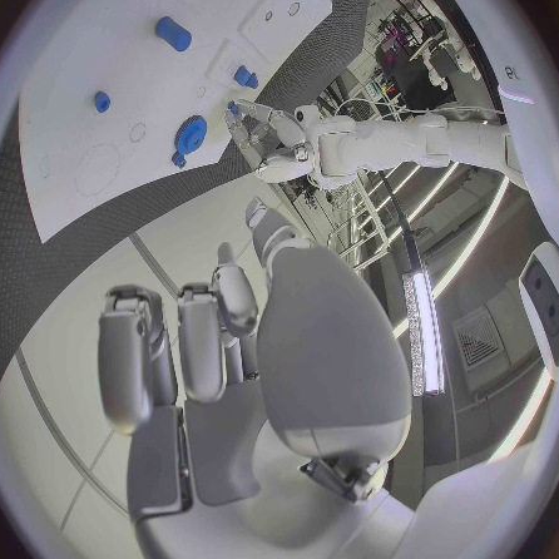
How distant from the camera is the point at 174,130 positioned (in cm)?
18.8

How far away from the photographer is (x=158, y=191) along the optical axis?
265 millimetres

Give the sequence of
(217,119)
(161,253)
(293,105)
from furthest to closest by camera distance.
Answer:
(161,253), (293,105), (217,119)

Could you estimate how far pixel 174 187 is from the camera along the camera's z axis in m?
0.31

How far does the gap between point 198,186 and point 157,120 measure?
0.885ft

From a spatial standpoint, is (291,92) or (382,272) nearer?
(291,92)

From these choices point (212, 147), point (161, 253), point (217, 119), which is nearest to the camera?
point (217, 119)

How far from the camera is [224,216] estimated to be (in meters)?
1.19

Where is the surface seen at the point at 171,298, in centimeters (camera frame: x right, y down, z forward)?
(-69.2, 10.1, 93.6)

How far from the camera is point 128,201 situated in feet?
0.67

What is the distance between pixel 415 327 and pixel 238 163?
2.459 feet

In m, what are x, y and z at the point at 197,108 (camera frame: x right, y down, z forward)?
(-0.124, -0.213, 0.188)

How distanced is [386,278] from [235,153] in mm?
2424

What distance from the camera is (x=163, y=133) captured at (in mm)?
173

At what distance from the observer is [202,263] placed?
1096mm

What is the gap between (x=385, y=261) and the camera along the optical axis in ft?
7.63

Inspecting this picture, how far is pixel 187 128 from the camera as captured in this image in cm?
19.6

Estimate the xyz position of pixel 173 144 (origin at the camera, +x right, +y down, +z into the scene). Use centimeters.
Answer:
(-17.3, -17.9, 20.9)

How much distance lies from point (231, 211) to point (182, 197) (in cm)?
87.1

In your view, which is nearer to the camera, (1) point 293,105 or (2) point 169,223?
(1) point 293,105

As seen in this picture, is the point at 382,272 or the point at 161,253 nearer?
the point at 161,253

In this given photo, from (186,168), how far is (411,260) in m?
0.77

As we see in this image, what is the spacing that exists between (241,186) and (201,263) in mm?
579
